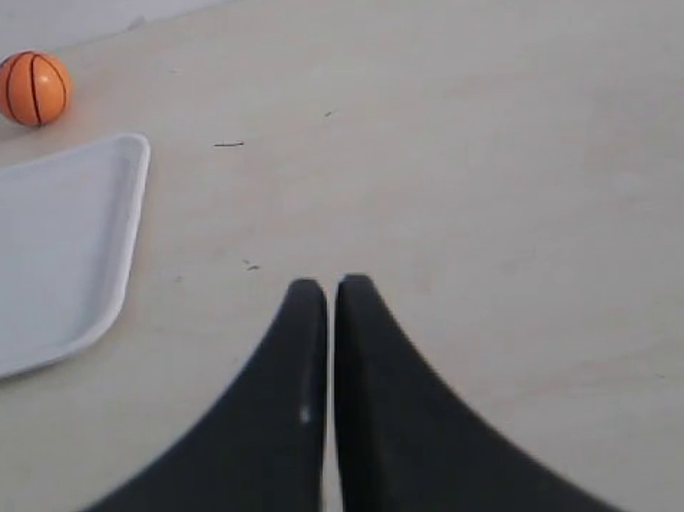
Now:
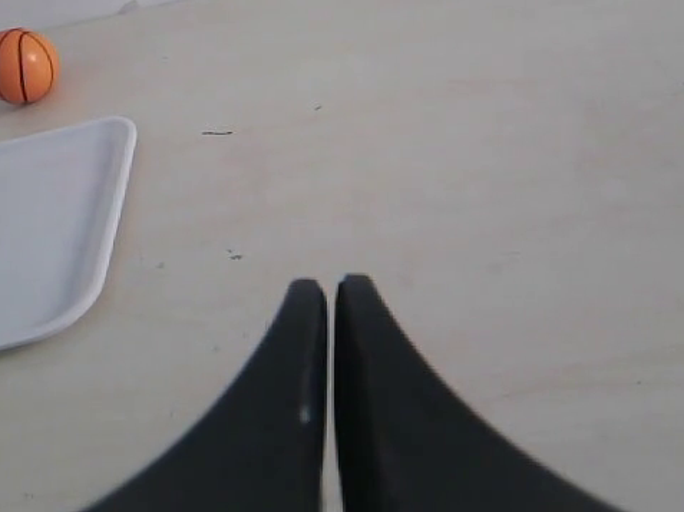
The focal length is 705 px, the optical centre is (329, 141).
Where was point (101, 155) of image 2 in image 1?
[115, 172]
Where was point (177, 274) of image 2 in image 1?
[195, 287]
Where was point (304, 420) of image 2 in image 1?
on the gripper
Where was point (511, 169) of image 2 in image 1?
[524, 166]
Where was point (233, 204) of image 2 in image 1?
[247, 214]
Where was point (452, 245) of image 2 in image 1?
[468, 245]
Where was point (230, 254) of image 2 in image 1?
[247, 265]
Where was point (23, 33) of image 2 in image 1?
[35, 56]
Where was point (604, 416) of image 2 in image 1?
[630, 411]
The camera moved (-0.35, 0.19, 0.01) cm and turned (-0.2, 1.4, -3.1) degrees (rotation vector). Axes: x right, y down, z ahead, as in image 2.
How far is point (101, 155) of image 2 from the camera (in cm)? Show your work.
In image 1: (115, 172)
Lens distortion: small
Without the rotation = (115, 172) rotated by (0.2, -1.4, 3.1) degrees = (95, 158)
Parallax in x = 95 - 101 = -6 px, too small to triangulate
Depth ~ 48.9 cm
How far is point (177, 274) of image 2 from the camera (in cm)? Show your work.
In image 1: (195, 287)
Lens distortion: small
Without the rotation = (195, 287) rotated by (0.2, -1.4, 3.1) degrees = (169, 277)
Parallax in x = 169 - 177 = -8 px, too small to triangulate
Depth ~ 38.3 cm
